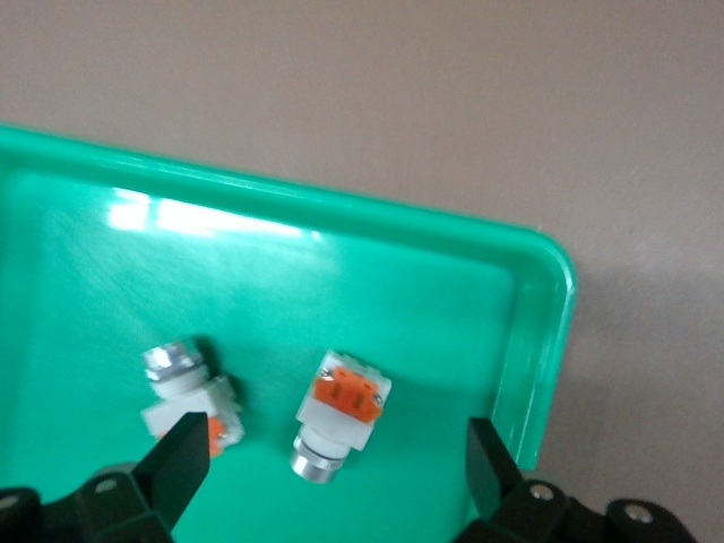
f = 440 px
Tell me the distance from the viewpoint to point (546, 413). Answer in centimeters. Point (546, 413) sits about 21.8 centimeters away.
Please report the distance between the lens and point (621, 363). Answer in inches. Looks like 9.5 inches.
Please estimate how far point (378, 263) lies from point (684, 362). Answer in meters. It comes to 0.177 meters.
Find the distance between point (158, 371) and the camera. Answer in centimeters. Estimated at 22.7 centimeters.
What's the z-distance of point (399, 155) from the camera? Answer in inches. Depth: 9.5 inches.
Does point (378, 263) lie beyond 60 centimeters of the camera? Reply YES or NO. NO
